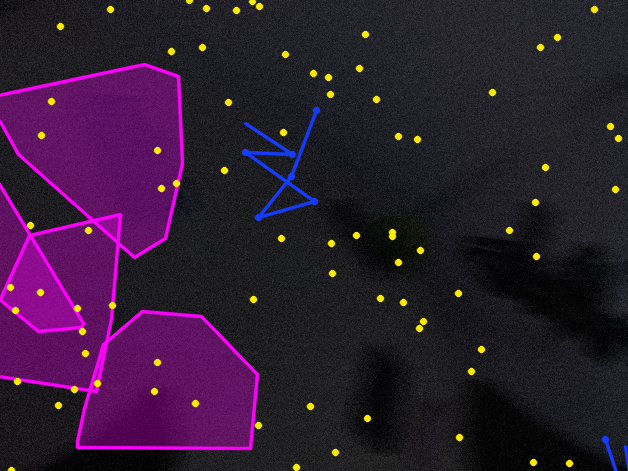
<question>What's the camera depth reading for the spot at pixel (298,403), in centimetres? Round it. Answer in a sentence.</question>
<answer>Measured from the camera, the spot at pixel (298,403) is 30 cm away.</answer>
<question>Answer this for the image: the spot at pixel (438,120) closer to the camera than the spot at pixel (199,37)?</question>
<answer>no</answer>
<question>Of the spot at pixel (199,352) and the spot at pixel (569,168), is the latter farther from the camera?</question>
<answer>yes</answer>
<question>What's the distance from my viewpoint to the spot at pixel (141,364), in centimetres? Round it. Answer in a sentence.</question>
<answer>In camera coordinates, the spot at pixel (141,364) has a depth of 21 cm.</answer>
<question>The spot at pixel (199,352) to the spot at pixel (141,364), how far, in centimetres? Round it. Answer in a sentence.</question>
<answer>The 3D distance between the spot at pixel (199,352) and the spot at pixel (141,364) comes to 5 cm.</answer>
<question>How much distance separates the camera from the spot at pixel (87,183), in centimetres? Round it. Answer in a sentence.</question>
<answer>The depth at the spot at pixel (87,183) is 24 cm.</answer>
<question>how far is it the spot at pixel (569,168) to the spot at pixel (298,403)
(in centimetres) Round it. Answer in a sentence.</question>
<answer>The spot at pixel (569,168) and the spot at pixel (298,403) are 86 cm apart.</answer>
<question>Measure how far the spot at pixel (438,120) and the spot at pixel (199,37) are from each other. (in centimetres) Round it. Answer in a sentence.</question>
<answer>Measured point to point, the spot at pixel (438,120) and the spot at pixel (199,37) are 51 cm apart.</answer>
